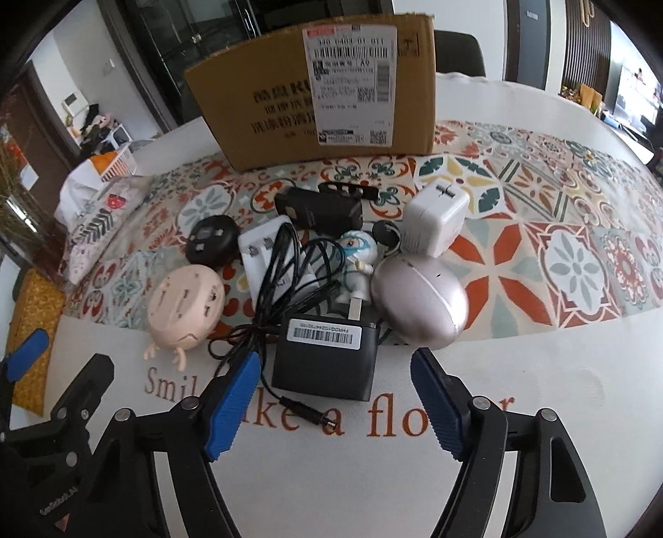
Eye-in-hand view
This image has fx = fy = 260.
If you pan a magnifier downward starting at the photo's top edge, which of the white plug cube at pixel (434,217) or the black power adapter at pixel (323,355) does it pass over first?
the white plug cube
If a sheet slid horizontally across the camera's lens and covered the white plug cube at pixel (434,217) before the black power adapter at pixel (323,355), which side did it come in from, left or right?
right
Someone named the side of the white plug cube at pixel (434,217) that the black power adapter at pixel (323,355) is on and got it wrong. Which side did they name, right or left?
right
